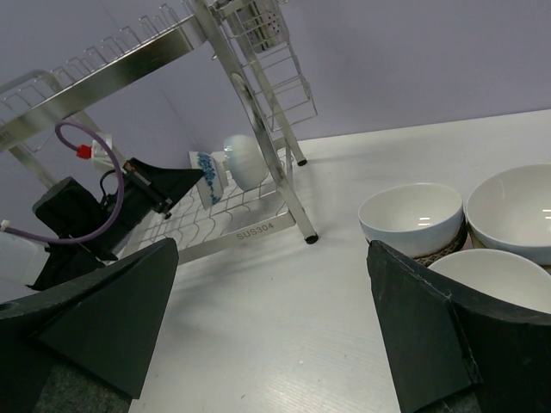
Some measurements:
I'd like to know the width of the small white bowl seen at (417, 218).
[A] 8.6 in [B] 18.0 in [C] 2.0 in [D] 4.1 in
D
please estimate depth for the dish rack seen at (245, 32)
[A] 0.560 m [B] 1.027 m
A
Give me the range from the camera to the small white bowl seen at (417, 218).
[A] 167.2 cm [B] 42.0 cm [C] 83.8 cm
B
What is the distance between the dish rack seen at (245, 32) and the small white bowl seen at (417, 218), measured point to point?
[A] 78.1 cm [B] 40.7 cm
B
